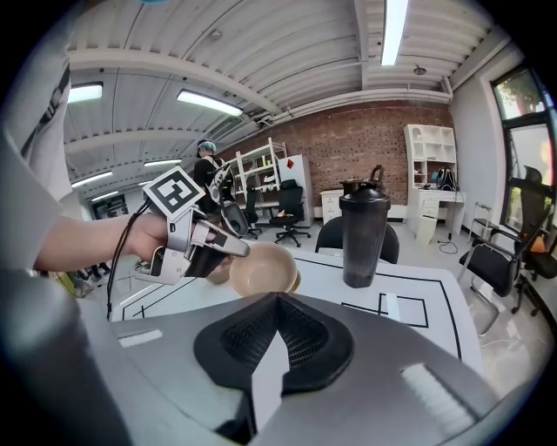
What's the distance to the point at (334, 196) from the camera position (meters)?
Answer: 2.349 meters.
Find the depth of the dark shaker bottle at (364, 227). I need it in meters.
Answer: 0.195 meters.
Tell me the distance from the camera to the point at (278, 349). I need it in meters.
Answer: 0.162 meters.
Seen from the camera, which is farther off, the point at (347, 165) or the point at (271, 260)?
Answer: The point at (347, 165).
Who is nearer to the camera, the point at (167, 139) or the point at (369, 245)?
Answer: The point at (369, 245).
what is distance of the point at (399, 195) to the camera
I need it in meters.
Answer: 2.098 meters.
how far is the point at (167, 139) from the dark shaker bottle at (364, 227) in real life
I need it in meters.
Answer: 4.493 meters.
